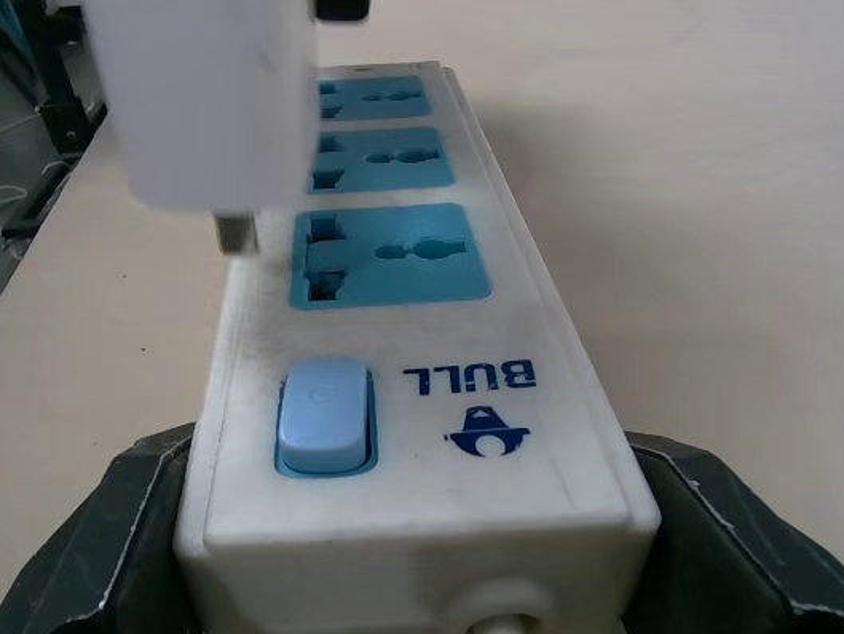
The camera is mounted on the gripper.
Prompt: What would you say the width of the blue switch seen at (323,439) is? Reply in plain English.
Response: Looks like 0.4 in.

Prompt: Find the distance between the power strip seen at (412,471) and the camera. Reply in plain English.
Response: Looks like 2.9 in.

Prompt: For this image, determine the depth of the blue switch seen at (323,439). Reply in plain English.
Response: Approximately 2.9 in.

